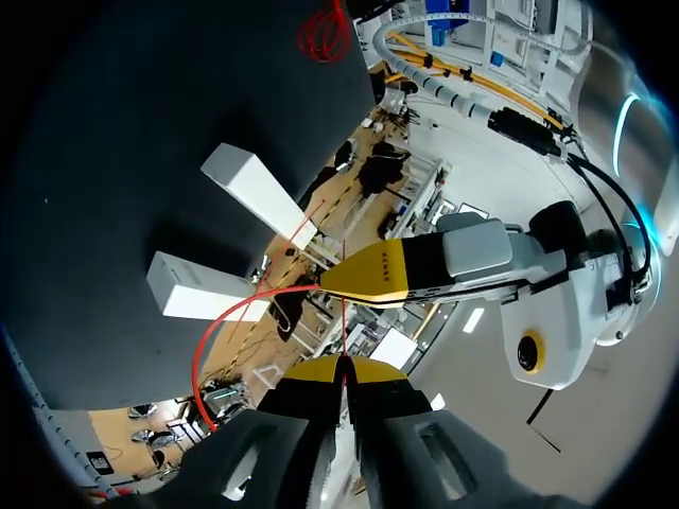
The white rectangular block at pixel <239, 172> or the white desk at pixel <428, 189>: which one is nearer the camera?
white rectangular block
